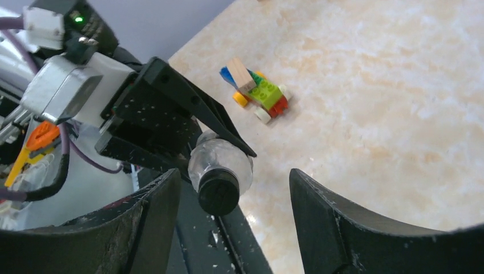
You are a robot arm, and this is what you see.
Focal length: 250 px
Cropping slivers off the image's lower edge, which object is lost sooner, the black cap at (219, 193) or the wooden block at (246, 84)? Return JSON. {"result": "the black cap"}
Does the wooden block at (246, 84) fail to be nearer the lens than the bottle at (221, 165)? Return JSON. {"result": "yes"}
